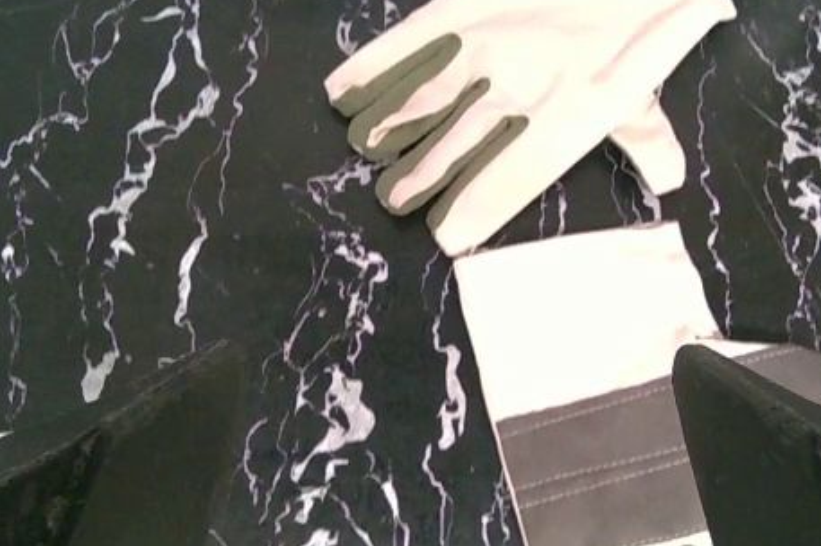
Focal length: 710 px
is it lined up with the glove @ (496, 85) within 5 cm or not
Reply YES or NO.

NO.

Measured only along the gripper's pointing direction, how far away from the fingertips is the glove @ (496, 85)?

25.4 cm.

